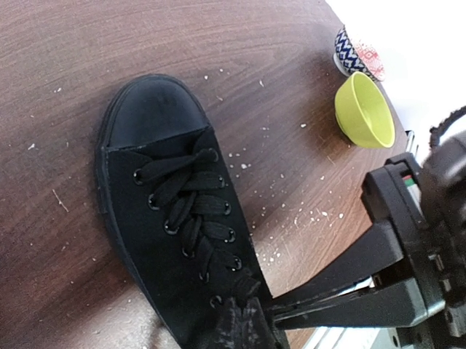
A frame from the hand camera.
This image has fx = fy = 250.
Question: What is the up/down distance the TCP must travel in the tool frame to align with the yellow-green bowl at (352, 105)? I need it in millimetres. Leave out the unit. Count down as positive.
Answer: -61

Question: What is the up/down distance the TCP must travel in the tool frame to align with the black shoe? I need it in millimetres. Leave out the unit. Count down as positive.
Answer: -12

Question: For alignment with the yellow-green bowl, is a left correction of the hand required?
Answer: no

